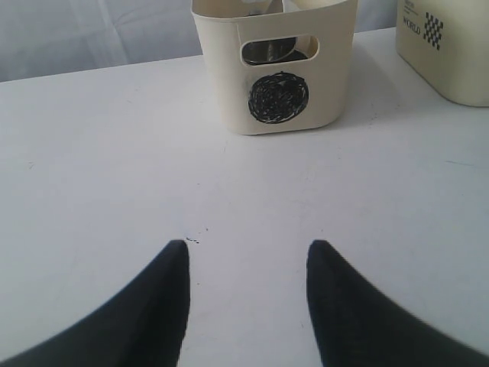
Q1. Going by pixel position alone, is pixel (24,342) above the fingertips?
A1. No

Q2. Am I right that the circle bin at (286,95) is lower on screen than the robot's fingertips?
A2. No

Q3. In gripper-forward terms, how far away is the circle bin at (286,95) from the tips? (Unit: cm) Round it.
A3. 29 cm

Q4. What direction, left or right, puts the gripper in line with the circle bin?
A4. Right

